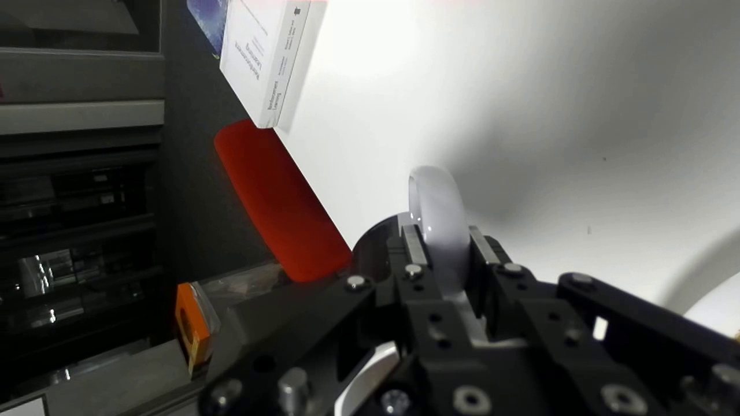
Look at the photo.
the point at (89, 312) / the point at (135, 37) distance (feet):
13
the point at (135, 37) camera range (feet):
13
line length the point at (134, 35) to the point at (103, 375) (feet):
11
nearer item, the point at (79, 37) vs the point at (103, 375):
point at (103, 375)
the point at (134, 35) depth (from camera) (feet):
13
